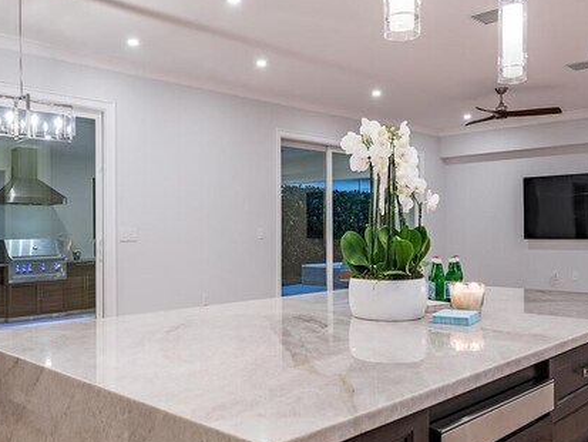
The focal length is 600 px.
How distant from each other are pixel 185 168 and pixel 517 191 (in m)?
5.12

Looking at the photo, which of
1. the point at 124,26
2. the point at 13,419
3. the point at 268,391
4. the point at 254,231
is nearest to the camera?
the point at 268,391

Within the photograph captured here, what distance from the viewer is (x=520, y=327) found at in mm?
1732

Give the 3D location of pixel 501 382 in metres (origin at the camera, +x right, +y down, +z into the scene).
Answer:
(0.46, 0.36, 1.34)

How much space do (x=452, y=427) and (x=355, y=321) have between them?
71 cm

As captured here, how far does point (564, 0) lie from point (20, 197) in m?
4.20

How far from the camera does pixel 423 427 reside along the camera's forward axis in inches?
42.5

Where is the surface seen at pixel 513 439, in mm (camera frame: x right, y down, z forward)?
(480, 479, 1327)

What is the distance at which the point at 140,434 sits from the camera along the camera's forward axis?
99 cm

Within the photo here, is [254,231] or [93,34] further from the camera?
[254,231]

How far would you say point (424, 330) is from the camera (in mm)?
1676

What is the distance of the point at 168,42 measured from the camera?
472 cm

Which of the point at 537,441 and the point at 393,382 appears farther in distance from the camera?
the point at 537,441

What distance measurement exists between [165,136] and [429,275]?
149 inches

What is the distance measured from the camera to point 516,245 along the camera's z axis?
8.68 meters

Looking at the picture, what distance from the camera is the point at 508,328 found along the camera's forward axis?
1.71 m

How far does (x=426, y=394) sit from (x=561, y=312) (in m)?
1.14

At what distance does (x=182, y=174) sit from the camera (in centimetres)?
578

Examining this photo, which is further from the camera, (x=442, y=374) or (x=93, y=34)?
(x=93, y=34)

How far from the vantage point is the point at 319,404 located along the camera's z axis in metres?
0.98

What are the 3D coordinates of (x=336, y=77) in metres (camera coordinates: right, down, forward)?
(0.42, -1.40, 5.95)

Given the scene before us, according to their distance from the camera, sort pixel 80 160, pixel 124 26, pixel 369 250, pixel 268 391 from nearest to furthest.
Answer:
pixel 268 391 → pixel 369 250 → pixel 124 26 → pixel 80 160

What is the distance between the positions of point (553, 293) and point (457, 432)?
5.33 ft
